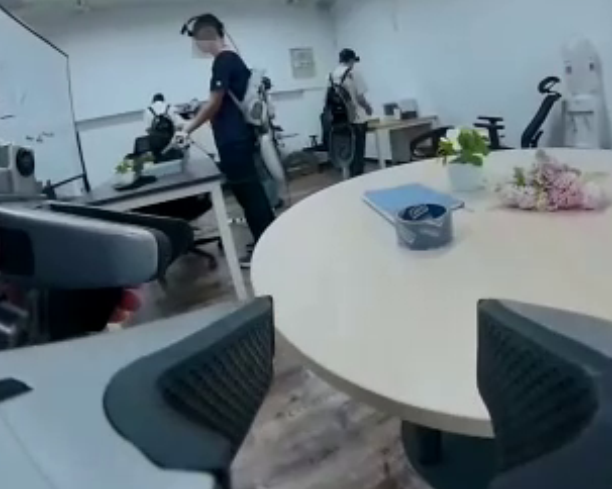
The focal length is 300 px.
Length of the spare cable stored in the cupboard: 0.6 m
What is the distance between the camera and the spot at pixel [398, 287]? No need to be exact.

381 mm

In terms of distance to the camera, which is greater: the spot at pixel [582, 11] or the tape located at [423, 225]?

the spot at pixel [582, 11]

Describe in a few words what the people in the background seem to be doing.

Working at tables wearing head-mounted gear

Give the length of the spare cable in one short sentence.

The spare cable is 0.6 m long.

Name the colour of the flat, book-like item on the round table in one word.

Blue

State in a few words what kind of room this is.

An office or lab workspace

